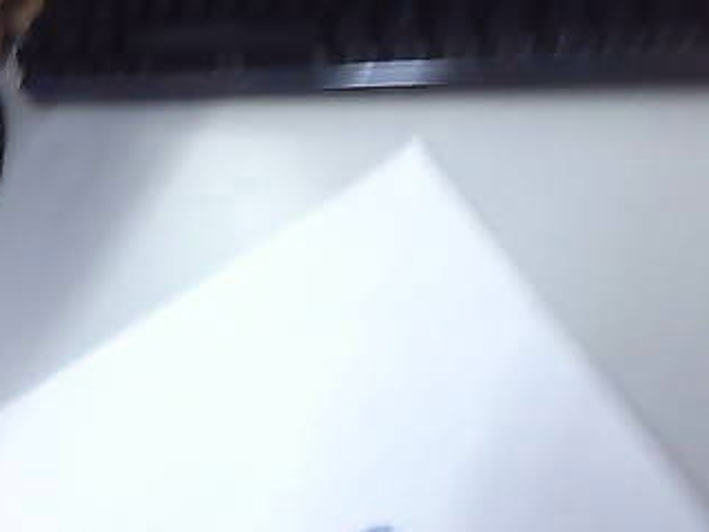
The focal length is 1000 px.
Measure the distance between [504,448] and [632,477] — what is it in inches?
1.70

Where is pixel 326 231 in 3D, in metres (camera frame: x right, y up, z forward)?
(-0.012, 0.015, 0.427)

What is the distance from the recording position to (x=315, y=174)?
17.60 inches

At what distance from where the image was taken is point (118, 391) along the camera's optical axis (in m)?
0.418

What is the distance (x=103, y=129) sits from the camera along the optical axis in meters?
0.511

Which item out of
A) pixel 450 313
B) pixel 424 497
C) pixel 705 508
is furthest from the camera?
pixel 450 313

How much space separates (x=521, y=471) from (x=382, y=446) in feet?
0.167

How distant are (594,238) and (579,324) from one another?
3.7cm

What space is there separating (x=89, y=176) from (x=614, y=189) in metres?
0.254

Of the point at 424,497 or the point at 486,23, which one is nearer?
the point at 424,497

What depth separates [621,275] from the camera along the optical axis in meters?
0.372

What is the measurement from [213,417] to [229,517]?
0.135 feet

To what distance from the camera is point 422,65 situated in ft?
1.398

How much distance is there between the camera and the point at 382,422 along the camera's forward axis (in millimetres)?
372

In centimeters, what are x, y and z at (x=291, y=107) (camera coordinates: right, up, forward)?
(-3.0, 7.5, 47.5)

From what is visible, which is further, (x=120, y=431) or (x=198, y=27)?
(x=198, y=27)

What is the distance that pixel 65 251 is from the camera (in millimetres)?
472

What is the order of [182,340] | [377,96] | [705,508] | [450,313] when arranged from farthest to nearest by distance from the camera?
[377,96] → [182,340] → [450,313] → [705,508]

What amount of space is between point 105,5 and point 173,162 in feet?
0.318

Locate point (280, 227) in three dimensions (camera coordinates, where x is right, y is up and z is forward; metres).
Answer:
(-0.032, 0.017, 0.437)

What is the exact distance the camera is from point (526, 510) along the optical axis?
13.36 inches

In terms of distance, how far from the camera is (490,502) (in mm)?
344

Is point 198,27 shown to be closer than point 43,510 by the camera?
No
